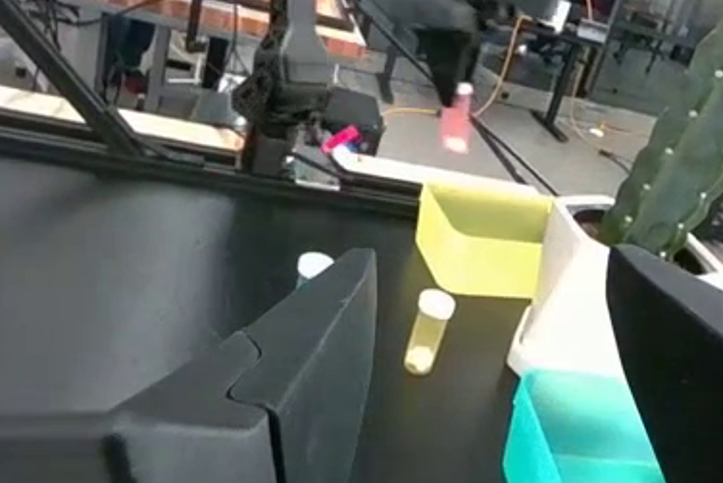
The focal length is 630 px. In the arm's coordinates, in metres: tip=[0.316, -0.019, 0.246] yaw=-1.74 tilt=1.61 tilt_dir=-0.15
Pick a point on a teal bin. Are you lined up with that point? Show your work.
Teal bin: pixel (585, 478)
Where the gripper would land if lowered straight down: below the picture
Gap right in the picture ≈ 0.157 m
Gap up in the picture ≈ 0.239 m
Picture right, in the arm's axes = (cos(yaw), sin(yaw)) = (cos(-1.74), sin(-1.74)) = (-0.168, -0.986)
Picture up, in the arm's axes = (-sin(yaw), cos(yaw)) = (0.986, -0.168)
Move = gap right × picture right + gap up × picture up = 0.157 × (-0.168, -0.986) + 0.239 × (0.986, -0.168) = (0.209, -0.195) m
Goal = tip + move = (0.316, -0.019) + (0.209, -0.195) = (0.525, -0.214) m
Length of the move = √(0.209² + (-0.195)²) = 0.286 m
Lined up (within 0.02 m)? 0.286 ≥ 0.02, so no
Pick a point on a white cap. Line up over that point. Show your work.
White cap: pixel (435, 301)
Where the gripper would land if lowered straight down: below the picture
Gap right in the picture ≈ 0.033 m
Gap up in the picture ≈ 0.312 m
Picture right, in the arm's axes = (cos(yaw), sin(yaw)) = (cos(-1.74), sin(-1.74)) = (-0.168, -0.986)
Picture up, in the arm's axes = (-sin(yaw), cos(yaw)) = (0.986, -0.168)
Move = gap right × picture right + gap up × picture up = 0.033 × (-0.168, -0.986) + 0.312 × (0.986, -0.168) = (0.302, -0.085) m
Goal = tip + move = (0.316, -0.019) + (0.302, -0.085) = (0.618, -0.104) m
Length of the move = √(0.302² + (-0.085)²) = 0.314 m
Lined up before moving (within 0.02 m)? 0.314 ≥ 0.02, so no
